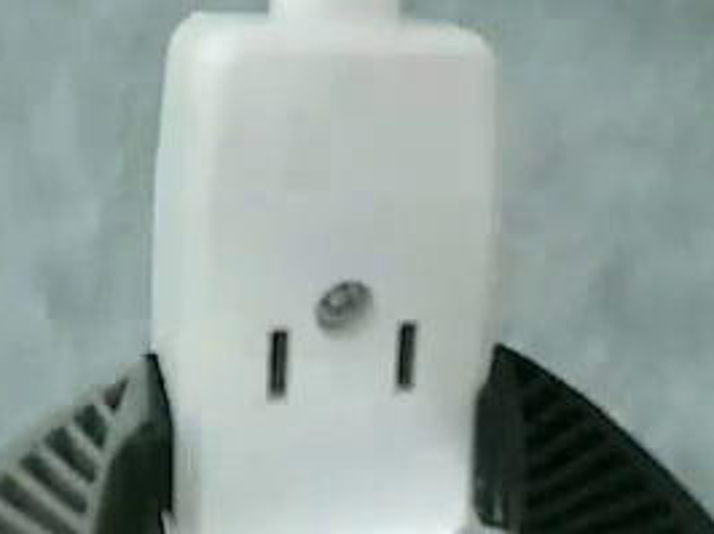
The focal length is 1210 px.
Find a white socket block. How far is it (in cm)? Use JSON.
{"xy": [331, 218], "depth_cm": 11.7}
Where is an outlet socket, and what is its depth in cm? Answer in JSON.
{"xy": [331, 275], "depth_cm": 11.8}
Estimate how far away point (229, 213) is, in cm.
11.5
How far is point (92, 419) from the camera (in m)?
0.118
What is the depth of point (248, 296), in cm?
11.7
